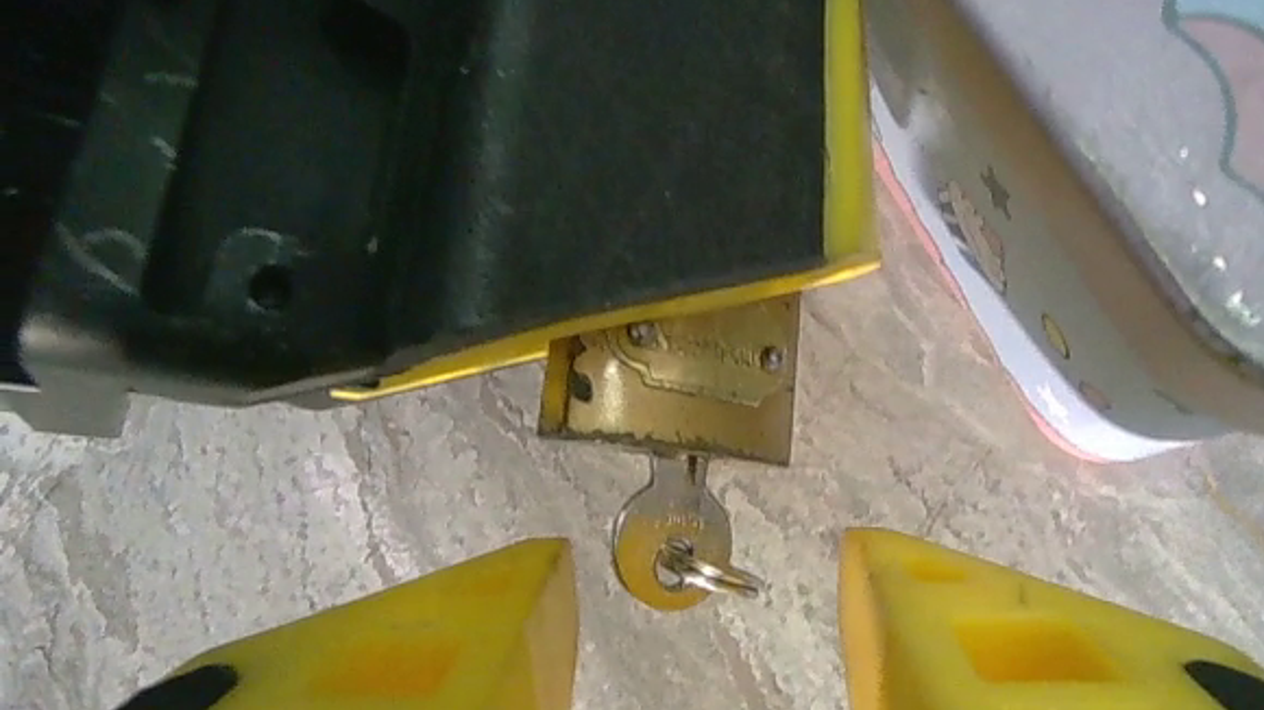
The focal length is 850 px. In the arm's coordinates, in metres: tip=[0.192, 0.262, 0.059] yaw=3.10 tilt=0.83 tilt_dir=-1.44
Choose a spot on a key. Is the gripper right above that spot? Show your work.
Key: at (670, 545)
Going straight down, the gripper lands at: (710, 575)
Error right in the picture ≈ -0.002 m
Error up in the picture ≈ 0.003 m
Picture right, in the arm's axes = (cos(yaw), sin(yaw)) = (cos(3.10), sin(3.10)) = (-0.999, 0.042)
Picture up, in the arm's axes = (-sin(yaw), cos(yaw)) = (-0.042, -0.999)
Move = error right * picture right + error up * picture up = -0.002 * (-0.999, 0.042) + 0.003 * (-0.042, -0.999) = (0.002, -0.003) m
New position = tip + move = (0.192, 0.262) + (0.002, -0.003) = (0.194, 0.259) m
Distance to move = sqrt(0.002^2 + (-0.003)^2) = 0.004 m
Lined up (within 0.02 m)? 0.004 < 0.02, so yes
